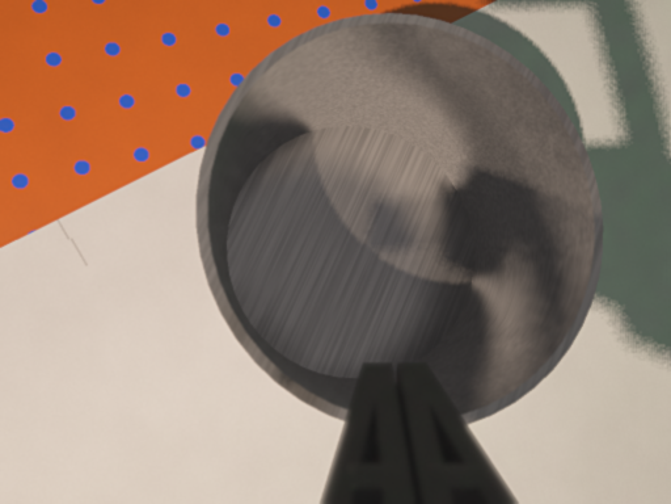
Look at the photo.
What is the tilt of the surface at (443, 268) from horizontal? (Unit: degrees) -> 0
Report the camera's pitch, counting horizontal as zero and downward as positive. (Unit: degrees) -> 76
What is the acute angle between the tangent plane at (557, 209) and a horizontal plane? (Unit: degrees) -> 87
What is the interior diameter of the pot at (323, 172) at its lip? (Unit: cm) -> 10
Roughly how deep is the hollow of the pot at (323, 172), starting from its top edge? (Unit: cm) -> 7
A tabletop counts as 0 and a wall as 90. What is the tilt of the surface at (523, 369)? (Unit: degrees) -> 88
